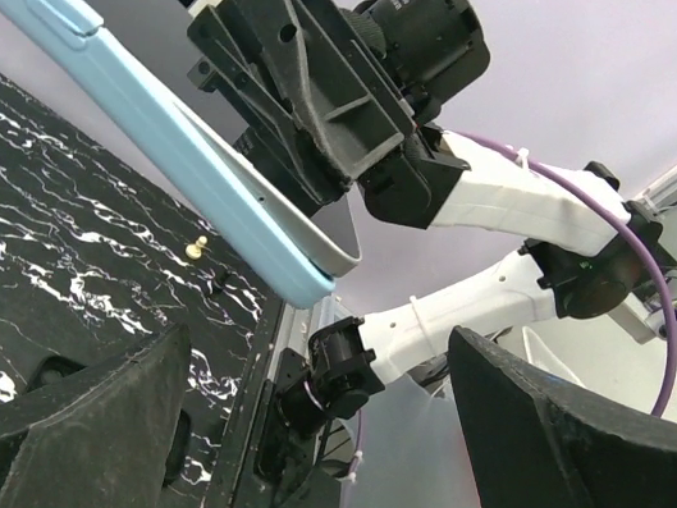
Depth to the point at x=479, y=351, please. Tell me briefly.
About 12.0 cm from the camera.
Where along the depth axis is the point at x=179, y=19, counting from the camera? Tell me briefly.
Estimated at 63.7 cm.
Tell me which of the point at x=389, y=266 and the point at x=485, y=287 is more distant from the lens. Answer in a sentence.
The point at x=389, y=266 is farther.
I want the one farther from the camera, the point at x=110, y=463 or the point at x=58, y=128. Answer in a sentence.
The farther one is the point at x=58, y=128.
